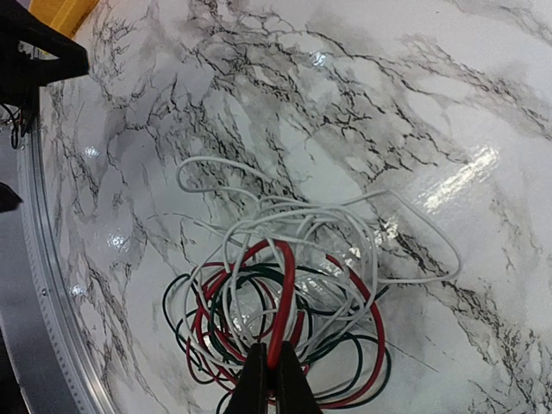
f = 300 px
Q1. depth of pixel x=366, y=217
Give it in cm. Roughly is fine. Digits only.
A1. 14

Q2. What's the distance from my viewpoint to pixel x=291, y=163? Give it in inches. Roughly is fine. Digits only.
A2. 6

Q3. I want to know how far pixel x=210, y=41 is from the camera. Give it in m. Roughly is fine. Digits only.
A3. 0.20

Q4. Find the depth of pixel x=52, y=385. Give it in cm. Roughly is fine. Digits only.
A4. 32

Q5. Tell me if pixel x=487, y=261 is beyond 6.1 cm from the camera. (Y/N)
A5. Y

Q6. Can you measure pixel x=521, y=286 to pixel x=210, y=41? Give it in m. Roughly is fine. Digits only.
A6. 0.25

